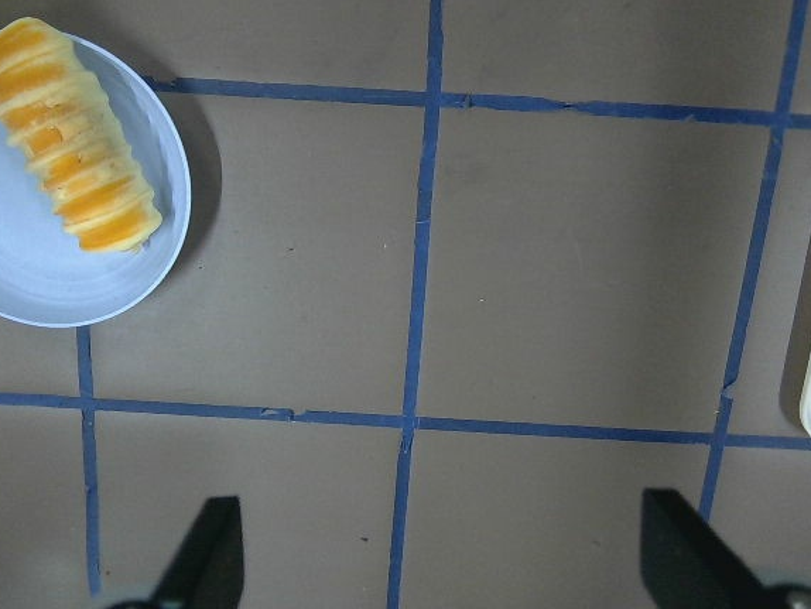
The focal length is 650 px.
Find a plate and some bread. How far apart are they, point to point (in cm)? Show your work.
Plate: at (4, 262), depth ≈ 46.8 cm
Bread: at (68, 134), depth ≈ 40.2 cm
Offset in the image plane ≈ 11.1 cm
Depth offset = 46.8 − 40.2 = 6.6 cm
Total distance = √(offset in the image plane² + depth offset²) = √(11.1² + 6.6²) = 12.9 cm
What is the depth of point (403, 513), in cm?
52.0
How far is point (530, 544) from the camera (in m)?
0.525
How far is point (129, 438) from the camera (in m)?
0.507
